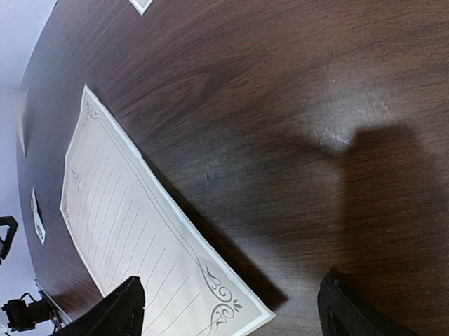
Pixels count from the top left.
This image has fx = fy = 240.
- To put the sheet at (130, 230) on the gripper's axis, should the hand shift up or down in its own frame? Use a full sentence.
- To aim directly at the sheet at (130, 230), the end effector must shift, in its own frame, down.
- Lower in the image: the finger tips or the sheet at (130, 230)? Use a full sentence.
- The finger tips are lower in the image.
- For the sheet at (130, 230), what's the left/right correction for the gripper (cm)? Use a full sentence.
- The TCP must translate sideways to align with the sheet at (130, 230), by 7.8 cm left.
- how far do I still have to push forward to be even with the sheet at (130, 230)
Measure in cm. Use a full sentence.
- Along where the gripper points, the separation between its tips and the sheet at (130, 230) is 7.4 cm.
